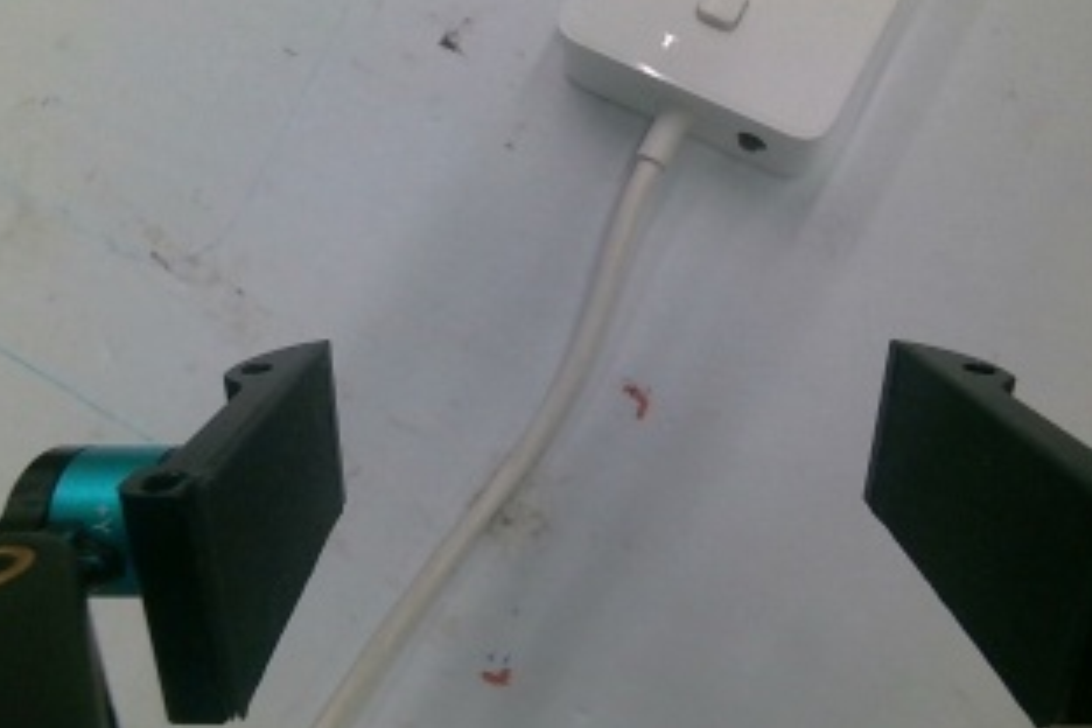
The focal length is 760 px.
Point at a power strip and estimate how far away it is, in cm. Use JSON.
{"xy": [736, 40], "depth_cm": 21.3}
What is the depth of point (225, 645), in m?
0.075
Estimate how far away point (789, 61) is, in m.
0.210
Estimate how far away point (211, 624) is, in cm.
7.4
